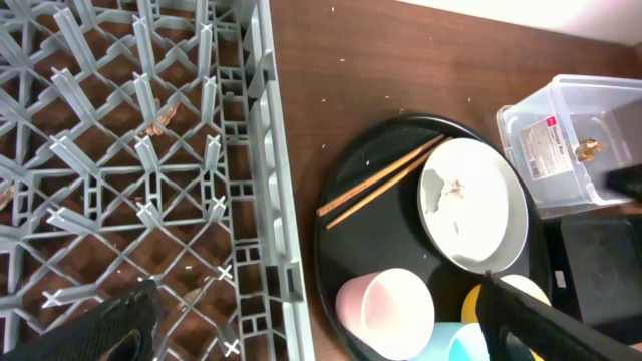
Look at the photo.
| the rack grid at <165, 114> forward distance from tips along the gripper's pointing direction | 0.260 m. |
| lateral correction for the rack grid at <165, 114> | Left. |
